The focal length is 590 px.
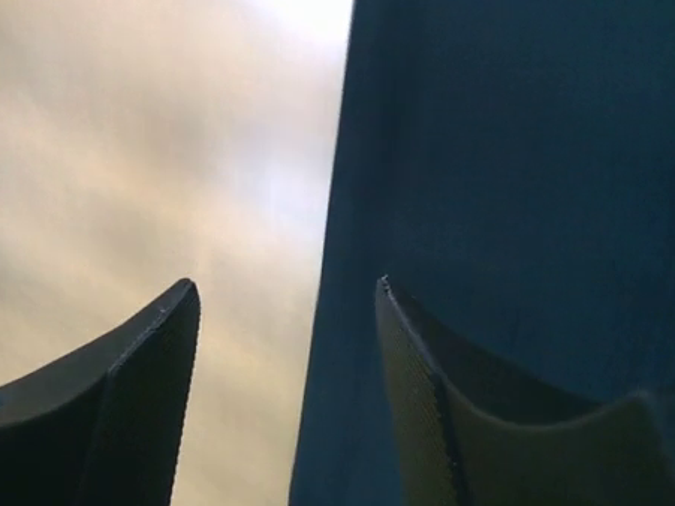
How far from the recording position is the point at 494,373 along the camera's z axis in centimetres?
8.9

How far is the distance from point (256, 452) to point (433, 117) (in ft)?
0.611

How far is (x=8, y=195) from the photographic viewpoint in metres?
0.325

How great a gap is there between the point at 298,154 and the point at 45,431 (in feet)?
0.645

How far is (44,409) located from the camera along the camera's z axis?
72 millimetres

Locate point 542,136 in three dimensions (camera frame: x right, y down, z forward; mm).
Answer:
(73, -41, 209)

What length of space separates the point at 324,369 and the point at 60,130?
7.26 inches

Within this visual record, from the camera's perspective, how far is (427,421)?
8.8 cm

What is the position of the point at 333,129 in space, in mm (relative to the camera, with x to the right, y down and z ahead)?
(-2, -51, 241)

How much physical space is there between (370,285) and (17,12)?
234 mm

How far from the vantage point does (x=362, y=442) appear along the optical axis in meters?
0.272

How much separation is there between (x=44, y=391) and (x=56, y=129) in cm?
26.0

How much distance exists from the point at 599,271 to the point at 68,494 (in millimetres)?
192

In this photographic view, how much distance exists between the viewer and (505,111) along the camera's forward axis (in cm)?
21.1

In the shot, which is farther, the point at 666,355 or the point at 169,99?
the point at 169,99

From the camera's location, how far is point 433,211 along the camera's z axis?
0.756ft

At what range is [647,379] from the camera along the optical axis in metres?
0.217

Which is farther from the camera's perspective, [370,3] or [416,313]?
[370,3]

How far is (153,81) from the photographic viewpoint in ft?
0.884

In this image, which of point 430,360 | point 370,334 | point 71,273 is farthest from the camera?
point 71,273

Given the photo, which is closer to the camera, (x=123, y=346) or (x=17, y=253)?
(x=123, y=346)

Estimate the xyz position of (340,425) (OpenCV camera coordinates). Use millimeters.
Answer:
(1, 79, 274)

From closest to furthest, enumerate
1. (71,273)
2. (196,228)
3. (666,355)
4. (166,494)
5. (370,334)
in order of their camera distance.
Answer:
(166,494) < (666,355) < (370,334) < (196,228) < (71,273)
